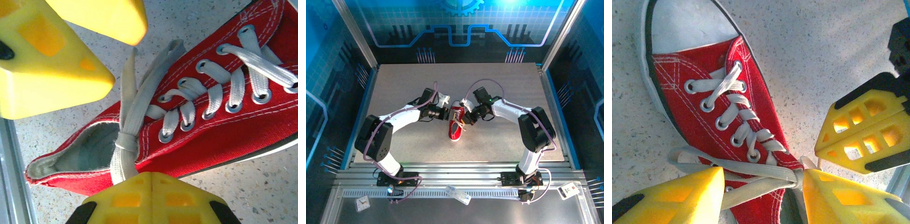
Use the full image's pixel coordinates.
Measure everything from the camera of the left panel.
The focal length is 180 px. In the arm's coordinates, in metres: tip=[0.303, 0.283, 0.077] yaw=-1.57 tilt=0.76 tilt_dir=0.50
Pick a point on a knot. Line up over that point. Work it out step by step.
Knot: pixel (123, 140)
Where the gripper would land: (172, 173)
Gap right in the image ≈ -0.014 m
Gap up in the image ≈ 0.021 m
Image right, in the arm's axes = (cos(yaw), sin(yaw)) = (cos(-1.57), sin(-1.57)) = (0.001, -1.000)
Image up, in the arm's axes = (-sin(yaw), cos(yaw)) = (1.000, 0.001)
Move = gap right * image right + gap up * image up = -0.014 * (0.001, -1.000) + 0.021 * (1.000, 0.001) = (0.021, 0.014) m
New position = tip + move = (0.303, 0.283) + (0.021, 0.014) = (0.324, 0.297) m
Length of the move = sqrt(0.021^2 + 0.014^2) = 0.025 m
Already lined up (within 0.02 m)? 0.025 >= 0.02, so no
